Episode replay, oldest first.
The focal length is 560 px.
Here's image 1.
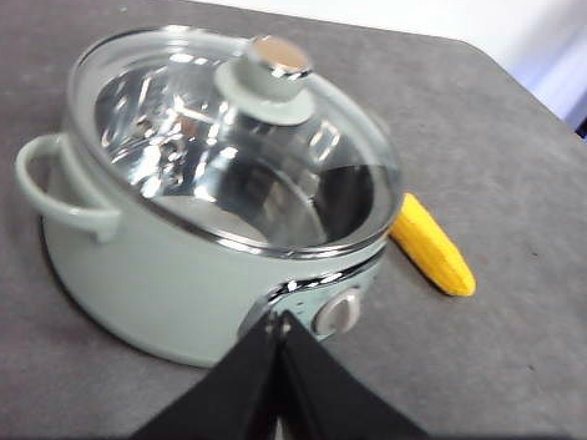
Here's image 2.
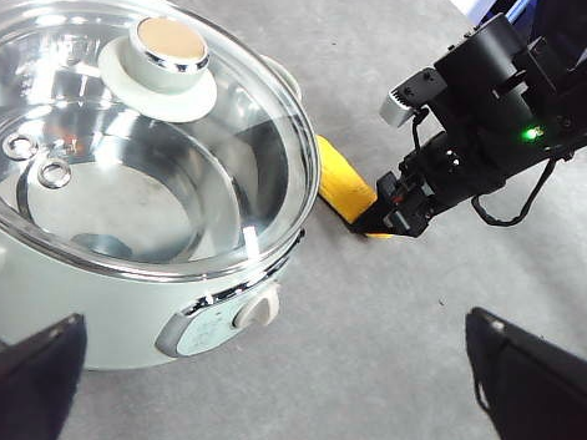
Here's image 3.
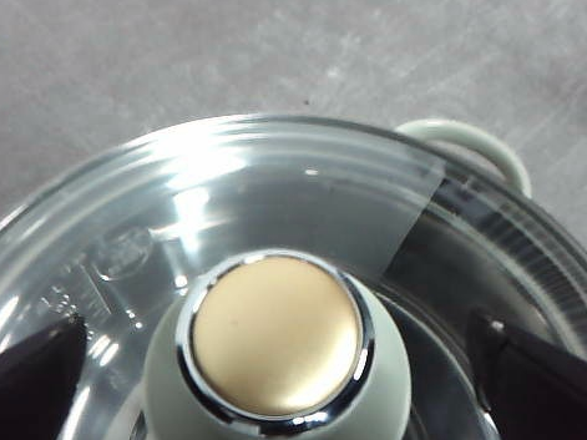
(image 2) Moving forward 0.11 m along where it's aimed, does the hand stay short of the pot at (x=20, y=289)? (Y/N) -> Y
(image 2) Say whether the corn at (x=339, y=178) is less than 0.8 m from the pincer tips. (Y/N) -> Y
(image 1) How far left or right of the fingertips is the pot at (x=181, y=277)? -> 0.054 m left
